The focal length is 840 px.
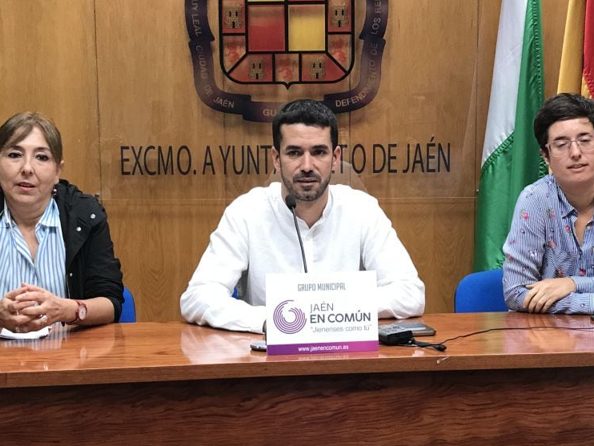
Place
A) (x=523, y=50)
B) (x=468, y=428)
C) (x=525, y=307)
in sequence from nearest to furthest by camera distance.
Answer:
(x=468, y=428), (x=525, y=307), (x=523, y=50)

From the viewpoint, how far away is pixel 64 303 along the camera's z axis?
213cm

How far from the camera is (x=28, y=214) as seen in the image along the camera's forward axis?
7.98 feet

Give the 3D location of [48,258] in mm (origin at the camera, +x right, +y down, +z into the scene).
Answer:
(-714, 102, 2427)

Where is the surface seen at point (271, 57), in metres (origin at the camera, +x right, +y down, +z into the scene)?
(-0.11, -0.70, 3.59)

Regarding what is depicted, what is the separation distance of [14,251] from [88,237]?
21cm

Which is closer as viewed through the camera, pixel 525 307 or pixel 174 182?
pixel 525 307

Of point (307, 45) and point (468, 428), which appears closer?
point (468, 428)

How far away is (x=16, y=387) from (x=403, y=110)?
7.73 ft

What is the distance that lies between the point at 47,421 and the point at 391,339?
0.75m

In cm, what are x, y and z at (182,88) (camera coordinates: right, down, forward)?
(-49, -57, 363)

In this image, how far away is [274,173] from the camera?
3.64 m

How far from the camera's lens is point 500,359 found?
173 cm

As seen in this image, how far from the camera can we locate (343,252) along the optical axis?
254 centimetres

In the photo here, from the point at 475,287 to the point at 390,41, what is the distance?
1.42m

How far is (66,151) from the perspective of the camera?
145 inches

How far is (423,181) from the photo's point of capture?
3.67 meters

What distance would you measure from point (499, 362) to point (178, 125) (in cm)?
224

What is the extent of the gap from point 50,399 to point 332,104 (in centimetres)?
221

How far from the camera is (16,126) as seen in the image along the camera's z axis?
241 cm

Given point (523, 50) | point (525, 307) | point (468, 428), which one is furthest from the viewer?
point (523, 50)

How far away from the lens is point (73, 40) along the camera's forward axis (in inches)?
143

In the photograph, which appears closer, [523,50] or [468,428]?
[468,428]
